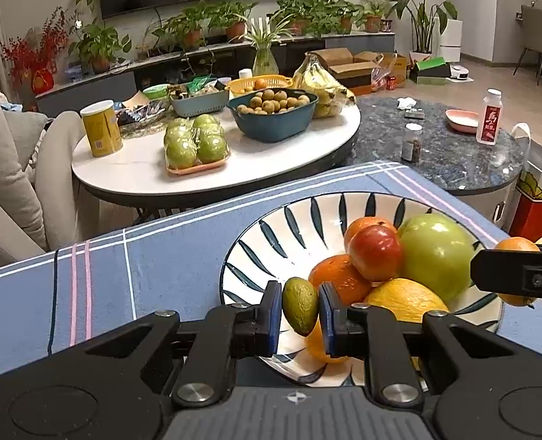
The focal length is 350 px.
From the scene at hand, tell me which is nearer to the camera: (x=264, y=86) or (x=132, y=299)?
(x=132, y=299)

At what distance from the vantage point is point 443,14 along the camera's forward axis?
232.5 centimetres

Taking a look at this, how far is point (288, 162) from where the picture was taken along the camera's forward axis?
2.130 ft

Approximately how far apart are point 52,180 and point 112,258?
0.476m

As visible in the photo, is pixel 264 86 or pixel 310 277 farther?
pixel 264 86

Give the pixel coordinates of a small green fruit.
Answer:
(299,305)

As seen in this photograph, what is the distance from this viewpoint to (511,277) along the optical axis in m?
0.108

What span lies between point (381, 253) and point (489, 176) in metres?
0.729

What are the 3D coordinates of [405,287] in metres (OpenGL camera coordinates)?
(0.070, -0.036, -0.174)

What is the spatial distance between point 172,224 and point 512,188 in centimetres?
89.8

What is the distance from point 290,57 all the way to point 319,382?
99.85 inches

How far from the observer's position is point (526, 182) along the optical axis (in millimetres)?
876

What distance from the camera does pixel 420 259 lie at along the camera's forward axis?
0.618 ft

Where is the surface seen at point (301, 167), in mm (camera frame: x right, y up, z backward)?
(55, 97, -645)

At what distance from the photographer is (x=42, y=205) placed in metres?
0.582

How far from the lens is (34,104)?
73.12 inches

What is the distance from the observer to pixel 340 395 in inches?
2.40

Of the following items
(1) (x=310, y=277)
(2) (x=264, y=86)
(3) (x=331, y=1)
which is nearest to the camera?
(1) (x=310, y=277)
